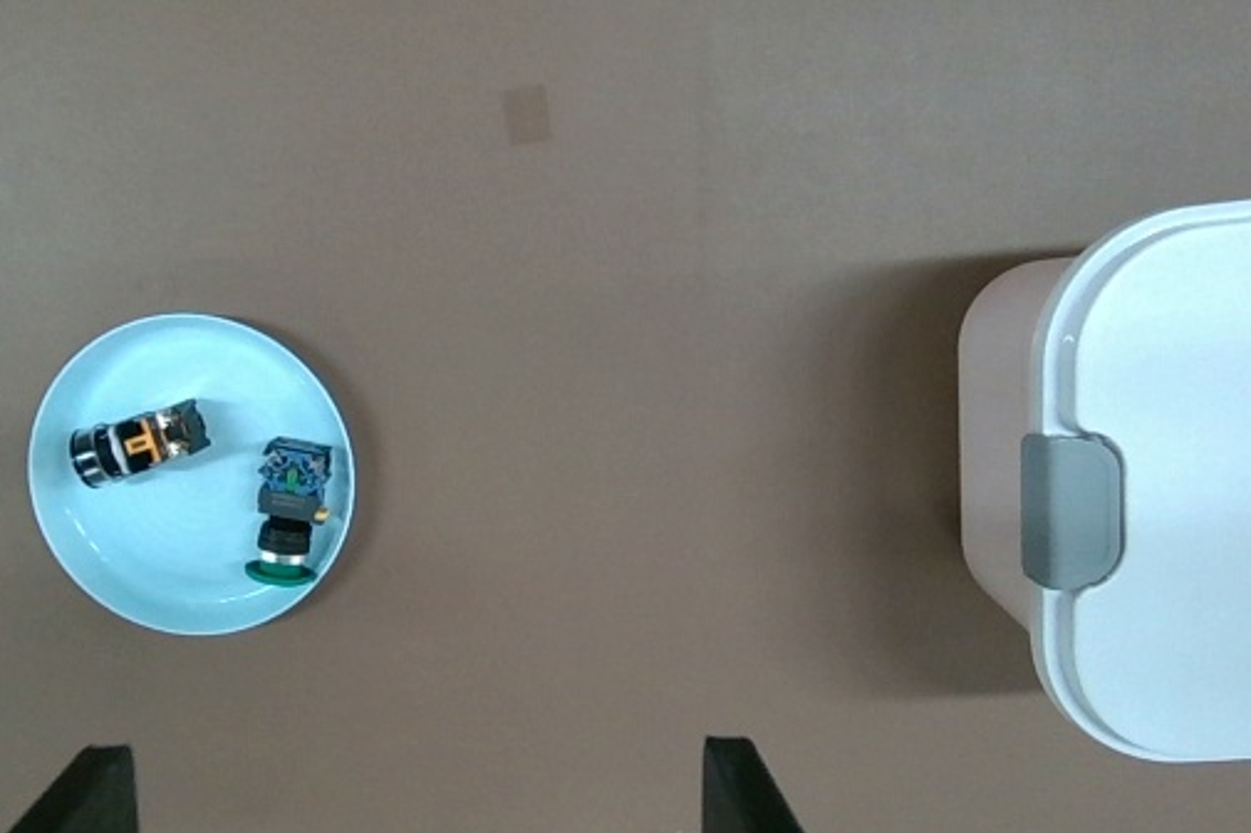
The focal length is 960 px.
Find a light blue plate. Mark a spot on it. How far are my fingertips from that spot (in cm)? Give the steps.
Where the fingertips would meet: at (425, 761), depth ~ 16.4 cm
Light blue plate: at (162, 541), depth ~ 55.7 cm
Ahead = object depth - fingertip depth = 55.7 - 16.4 = 39.3 cm
Right of the fingertips ~ -17.8 cm
Down from the fingertips ~ 2.1 cm
Straight-line distance = sqrt(ahead**2 + right**2 + down**2) = sqrt(39.3**2 + (-17.8)**2 + 2.1**2) = 43.2 cm
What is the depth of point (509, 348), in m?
0.540
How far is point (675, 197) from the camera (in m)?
0.526
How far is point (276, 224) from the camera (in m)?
0.534
